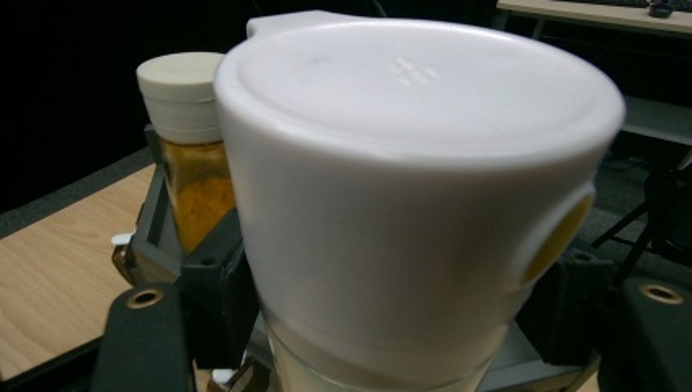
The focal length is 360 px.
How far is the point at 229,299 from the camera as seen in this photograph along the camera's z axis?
0.068 meters

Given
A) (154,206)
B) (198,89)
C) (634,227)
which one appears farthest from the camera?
(634,227)

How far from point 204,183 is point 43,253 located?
303 mm

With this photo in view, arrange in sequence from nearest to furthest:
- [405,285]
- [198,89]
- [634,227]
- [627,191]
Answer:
1. [405,285]
2. [198,89]
3. [634,227]
4. [627,191]

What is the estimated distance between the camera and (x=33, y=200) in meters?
1.379

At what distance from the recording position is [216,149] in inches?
8.07

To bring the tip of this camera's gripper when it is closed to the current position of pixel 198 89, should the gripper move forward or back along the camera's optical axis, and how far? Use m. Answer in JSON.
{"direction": "forward", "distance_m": 0.066}

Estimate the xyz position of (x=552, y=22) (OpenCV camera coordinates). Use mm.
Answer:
(1029, -863, 1750)

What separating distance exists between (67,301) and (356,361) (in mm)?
396

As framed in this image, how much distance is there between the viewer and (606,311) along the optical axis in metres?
0.066

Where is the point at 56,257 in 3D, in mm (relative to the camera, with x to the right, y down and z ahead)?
(-313, 67, 381)

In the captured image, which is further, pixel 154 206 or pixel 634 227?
pixel 634 227

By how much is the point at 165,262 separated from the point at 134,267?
0.047m

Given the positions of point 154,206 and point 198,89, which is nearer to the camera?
point 198,89

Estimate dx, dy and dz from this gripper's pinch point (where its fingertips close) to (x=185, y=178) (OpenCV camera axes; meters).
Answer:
(-0.105, -0.017, 0.101)

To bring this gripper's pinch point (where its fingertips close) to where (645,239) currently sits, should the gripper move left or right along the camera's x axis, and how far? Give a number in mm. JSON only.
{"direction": "right", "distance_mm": 744}

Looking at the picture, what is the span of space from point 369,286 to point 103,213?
0.495 meters

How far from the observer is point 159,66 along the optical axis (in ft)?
0.617

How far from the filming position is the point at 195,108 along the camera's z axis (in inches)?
7.31

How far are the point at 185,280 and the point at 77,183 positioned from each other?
5.955ft

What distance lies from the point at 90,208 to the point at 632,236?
149.2 centimetres

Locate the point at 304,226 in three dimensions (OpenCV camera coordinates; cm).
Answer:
(-0.5, 0.4, 4.7)

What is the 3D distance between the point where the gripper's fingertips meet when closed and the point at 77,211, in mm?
475

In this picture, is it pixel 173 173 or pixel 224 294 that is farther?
pixel 173 173

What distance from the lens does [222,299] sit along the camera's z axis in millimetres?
67

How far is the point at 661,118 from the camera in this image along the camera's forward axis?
1.546 metres

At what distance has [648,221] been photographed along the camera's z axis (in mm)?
886
